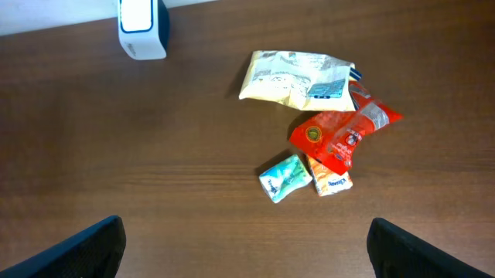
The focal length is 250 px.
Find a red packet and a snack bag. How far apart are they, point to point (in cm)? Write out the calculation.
Red packet: pixel (327, 137), depth ≈ 40.4 cm
Snack bag: pixel (286, 177), depth ≈ 41.3 cm
Gap across the image ≈ 9.2 cm
Depth gap = 41.3 - 40.4 = 0.9 cm
Total distance = √(gap across the image² + depth gap²) = √(9.2² + 0.9²) = 9.2 cm
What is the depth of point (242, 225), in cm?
43.0
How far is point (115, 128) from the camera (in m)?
0.530
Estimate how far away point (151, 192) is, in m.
0.475
